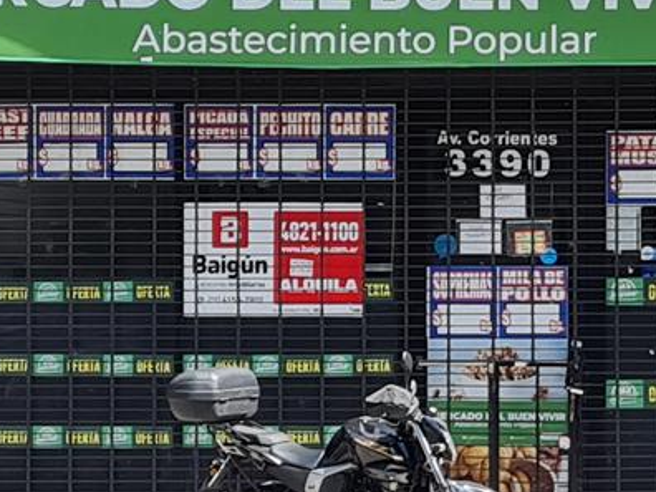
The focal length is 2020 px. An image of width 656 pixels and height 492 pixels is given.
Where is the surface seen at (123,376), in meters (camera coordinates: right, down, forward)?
(-1.34, 0.86, 13.34)

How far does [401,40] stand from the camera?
12726 mm

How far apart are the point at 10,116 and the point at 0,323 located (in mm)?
1359

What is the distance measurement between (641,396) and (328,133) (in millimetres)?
2673

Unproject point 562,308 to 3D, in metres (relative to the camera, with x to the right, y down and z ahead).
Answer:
(1.54, 0.41, 13.22)

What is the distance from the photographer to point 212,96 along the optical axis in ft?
43.6

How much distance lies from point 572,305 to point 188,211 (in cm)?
260

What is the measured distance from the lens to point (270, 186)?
1330 centimetres

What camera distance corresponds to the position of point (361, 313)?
43.5 feet

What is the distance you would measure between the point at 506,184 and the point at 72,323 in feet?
9.82

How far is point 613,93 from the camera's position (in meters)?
13.1

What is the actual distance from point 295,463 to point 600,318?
2.88m

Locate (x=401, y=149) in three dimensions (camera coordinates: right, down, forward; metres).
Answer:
(0.48, -0.63, 13.24)

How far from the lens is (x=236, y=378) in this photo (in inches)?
459

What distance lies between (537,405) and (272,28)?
300cm

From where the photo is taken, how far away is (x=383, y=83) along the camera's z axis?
13.2 metres

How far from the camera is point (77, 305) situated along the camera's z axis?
13.4m

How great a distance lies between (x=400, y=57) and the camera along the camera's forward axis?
12721 millimetres
